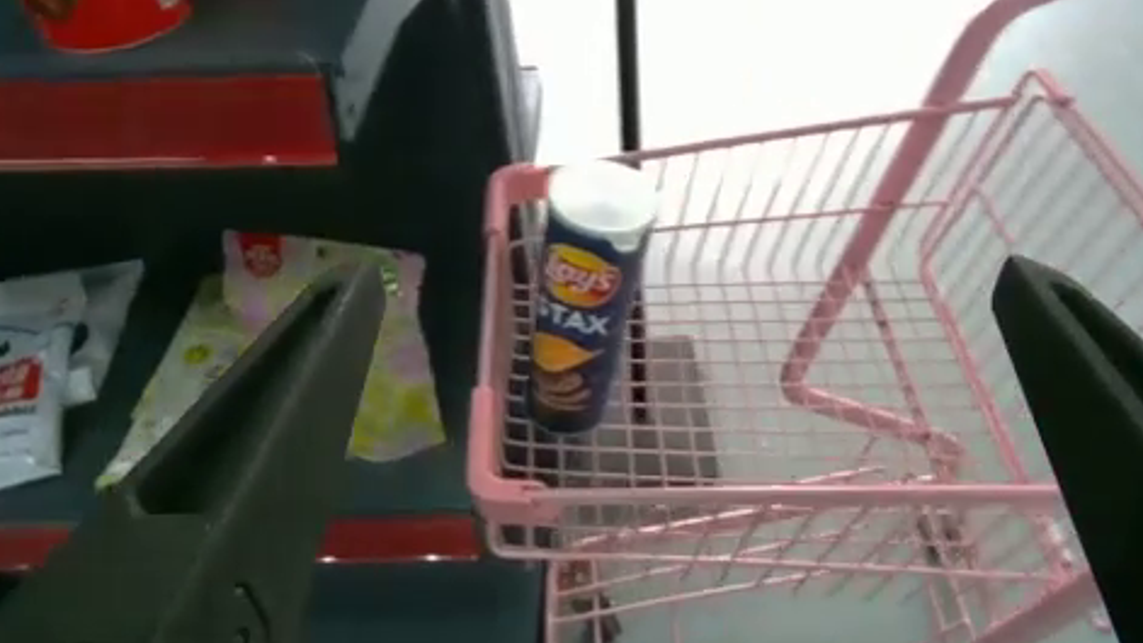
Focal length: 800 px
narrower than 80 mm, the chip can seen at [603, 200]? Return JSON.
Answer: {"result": true}
